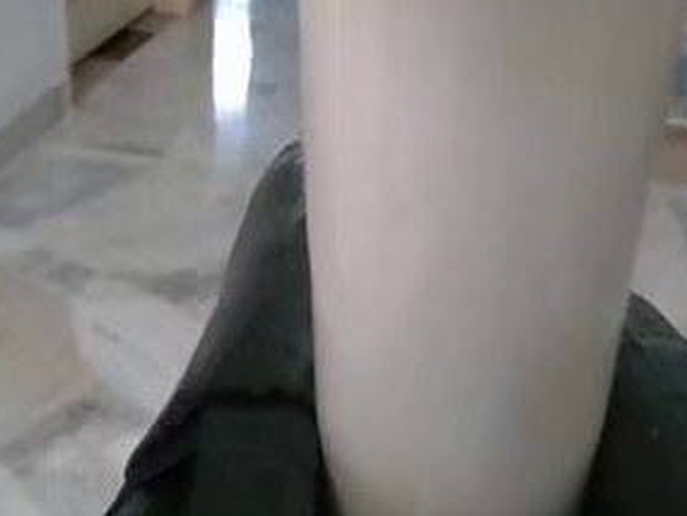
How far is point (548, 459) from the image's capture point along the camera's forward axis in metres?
0.065

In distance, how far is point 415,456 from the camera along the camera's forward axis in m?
0.064

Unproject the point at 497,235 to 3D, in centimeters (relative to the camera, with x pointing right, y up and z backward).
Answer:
(0.9, 0.1, -5.7)

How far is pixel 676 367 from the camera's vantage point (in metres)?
0.078

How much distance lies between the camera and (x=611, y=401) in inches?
2.97

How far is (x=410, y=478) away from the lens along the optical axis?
0.215ft

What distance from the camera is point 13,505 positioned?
1.087m

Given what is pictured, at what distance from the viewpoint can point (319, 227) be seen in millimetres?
61

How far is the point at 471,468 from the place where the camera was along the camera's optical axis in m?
0.064

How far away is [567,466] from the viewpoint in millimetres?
67
